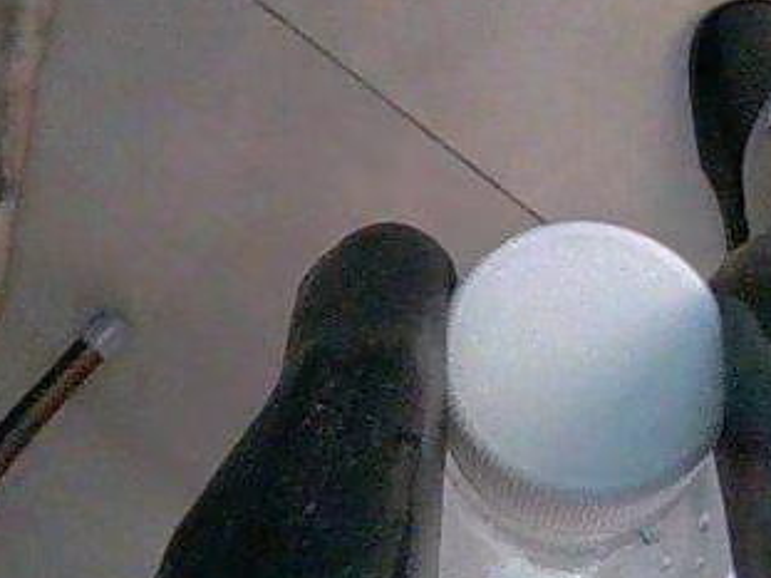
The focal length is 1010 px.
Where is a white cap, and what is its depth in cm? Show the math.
Location: (586, 328)
Endpoints: (585, 224), (585, 529)
Size in pixels = 529 − 224 = 305 px
True size ≈ 3.0 cm
Depth = focal length × true size / size in pixels = 1010 × 3.0 / 305 = 9.9 cm
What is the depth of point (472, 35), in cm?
62.5
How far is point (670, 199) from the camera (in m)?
0.63
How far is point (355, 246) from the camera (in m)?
0.10
